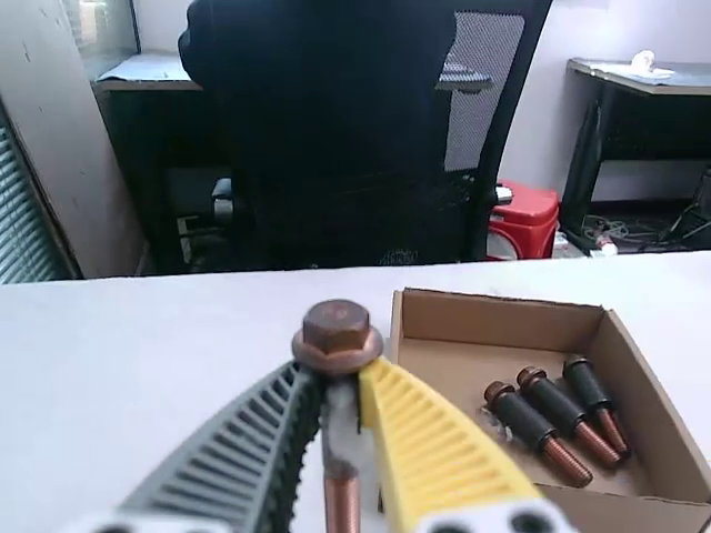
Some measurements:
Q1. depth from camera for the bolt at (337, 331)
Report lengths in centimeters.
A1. 11.8 centimeters

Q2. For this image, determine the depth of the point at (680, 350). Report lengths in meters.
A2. 0.373 meters

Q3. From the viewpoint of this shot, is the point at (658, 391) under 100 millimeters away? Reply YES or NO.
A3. NO

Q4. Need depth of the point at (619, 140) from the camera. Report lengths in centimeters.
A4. 188.1 centimeters

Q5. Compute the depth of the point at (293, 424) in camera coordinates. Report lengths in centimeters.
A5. 10.2 centimeters

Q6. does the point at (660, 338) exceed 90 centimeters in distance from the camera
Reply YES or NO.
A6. NO

